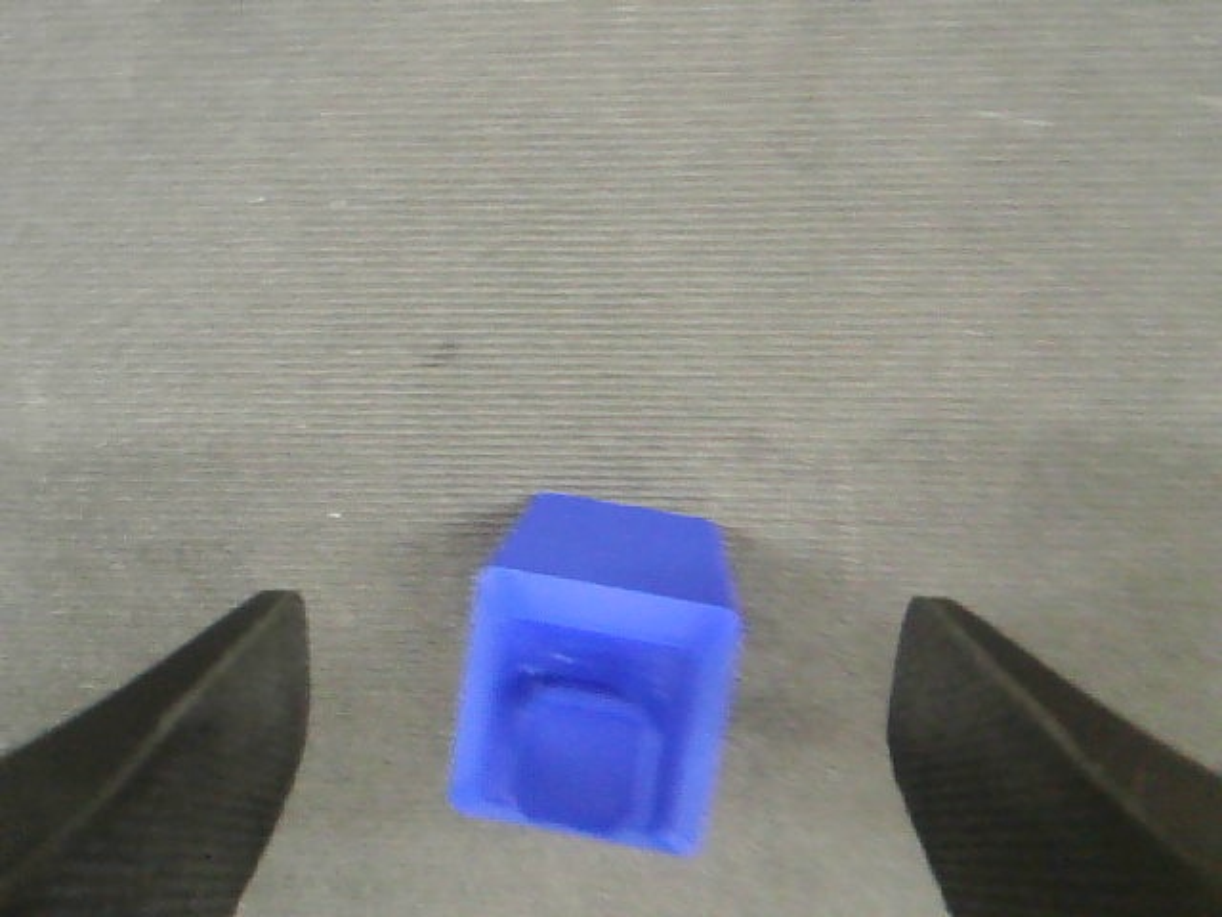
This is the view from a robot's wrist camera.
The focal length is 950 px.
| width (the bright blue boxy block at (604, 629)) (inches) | 1.7 |
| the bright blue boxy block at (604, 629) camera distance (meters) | 0.157 |
